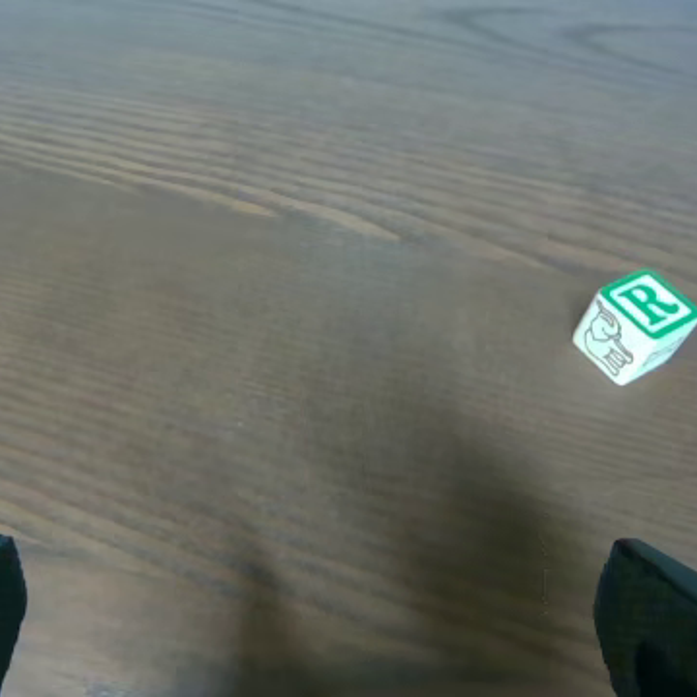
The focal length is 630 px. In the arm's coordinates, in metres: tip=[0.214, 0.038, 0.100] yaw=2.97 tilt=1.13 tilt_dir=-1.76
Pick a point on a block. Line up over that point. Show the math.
Block: pixel (641, 318)
Spot straight below the gripper: below the picture
Error right in the picture ≈ 0.132 m
Error up in the picture ≈ 0.126 m
Picture right, in the arm's axes = (cos(yaw), sin(yaw)) = (cos(2.97), sin(2.97)) = (-0.985, 0.171)
Picture up, in the arm's axes = (-sin(yaw), cos(yaw)) = (-0.171, -0.985)
Move = error right × picture right + error up × picture up = 0.132 × (-0.985, 0.171) + 0.126 × (-0.171, -0.985) = (-0.152, -0.102) m
New position = tip + move = (0.214, 0.038) + (-0.152, -0.102) = (0.062, -0.064) m
Distance to move = √((-0.152)² + (-0.102)²) = 0.183 m
Lined up to begin with (within 0.02 m)? 0.183 ≥ 0.02, so no
